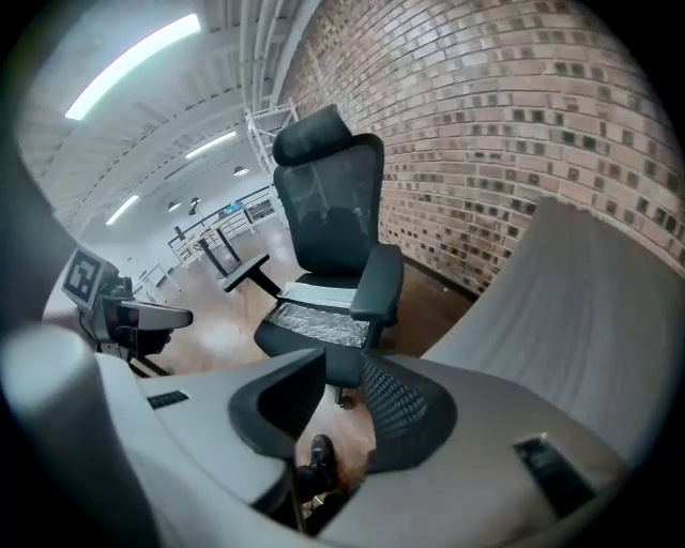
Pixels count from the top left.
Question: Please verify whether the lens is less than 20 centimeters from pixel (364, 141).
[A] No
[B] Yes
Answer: A

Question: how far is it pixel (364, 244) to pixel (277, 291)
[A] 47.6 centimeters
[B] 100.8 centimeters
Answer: A

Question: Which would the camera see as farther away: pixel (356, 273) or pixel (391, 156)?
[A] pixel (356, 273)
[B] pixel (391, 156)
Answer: B

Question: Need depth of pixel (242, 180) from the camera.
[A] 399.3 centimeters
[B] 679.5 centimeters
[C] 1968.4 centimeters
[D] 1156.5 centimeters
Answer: A

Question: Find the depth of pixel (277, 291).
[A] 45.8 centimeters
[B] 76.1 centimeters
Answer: B

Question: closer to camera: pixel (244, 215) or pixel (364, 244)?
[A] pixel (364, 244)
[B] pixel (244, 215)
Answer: A

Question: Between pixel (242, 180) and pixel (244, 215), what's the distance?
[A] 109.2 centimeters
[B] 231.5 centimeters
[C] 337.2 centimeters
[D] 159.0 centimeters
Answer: A

